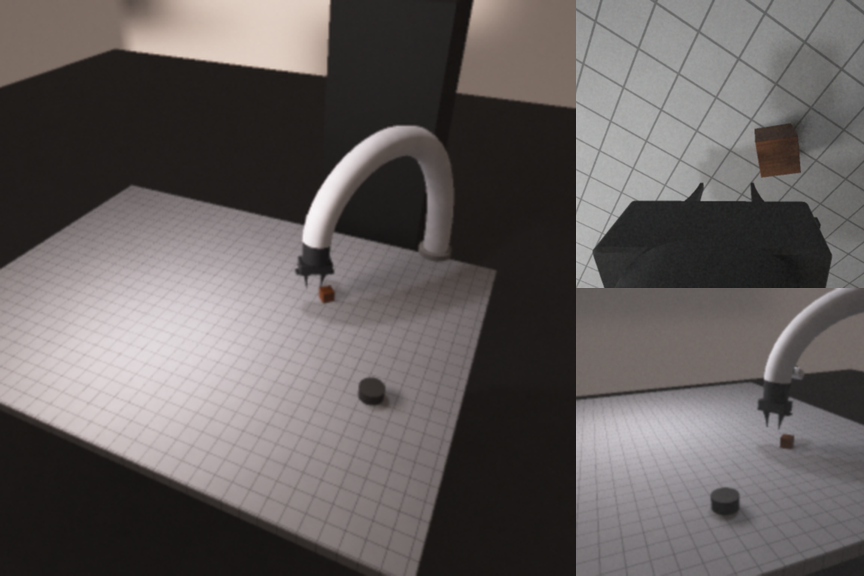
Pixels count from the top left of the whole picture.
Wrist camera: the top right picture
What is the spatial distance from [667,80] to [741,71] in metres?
0.061

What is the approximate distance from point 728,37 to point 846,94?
0.333 ft

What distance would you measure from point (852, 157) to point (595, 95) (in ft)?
0.756

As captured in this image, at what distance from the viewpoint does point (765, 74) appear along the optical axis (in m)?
0.160

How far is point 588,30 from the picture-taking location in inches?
6.58

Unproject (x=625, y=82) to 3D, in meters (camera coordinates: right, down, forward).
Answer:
(-0.078, -0.051, 0.179)

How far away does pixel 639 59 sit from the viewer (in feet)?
0.558

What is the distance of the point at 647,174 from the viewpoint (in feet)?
0.700

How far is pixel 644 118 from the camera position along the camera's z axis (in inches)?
7.46

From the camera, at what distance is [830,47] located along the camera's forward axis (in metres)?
0.146

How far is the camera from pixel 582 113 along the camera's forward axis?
196mm

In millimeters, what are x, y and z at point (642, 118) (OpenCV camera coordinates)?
(-68, -23, 190)

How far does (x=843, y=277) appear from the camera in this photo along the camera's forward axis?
23.6 centimetres

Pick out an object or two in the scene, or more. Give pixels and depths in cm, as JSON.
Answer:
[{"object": "block", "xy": [777, 150], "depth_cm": 15.1}]

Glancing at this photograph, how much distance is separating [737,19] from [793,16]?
0.039 metres

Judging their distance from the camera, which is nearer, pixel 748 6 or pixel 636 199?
pixel 748 6
